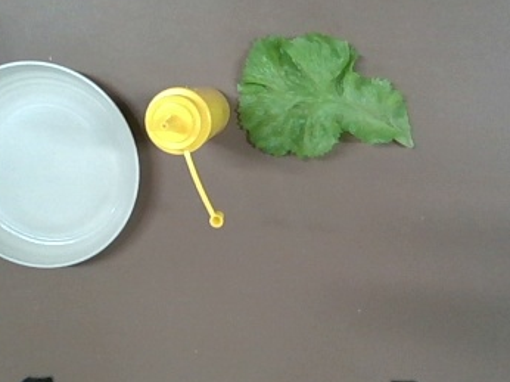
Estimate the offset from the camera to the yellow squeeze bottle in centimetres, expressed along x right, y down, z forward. [-5.5, -4.7, 38.9]
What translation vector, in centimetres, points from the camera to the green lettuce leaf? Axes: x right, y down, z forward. [3.7, -8.3, 51.8]
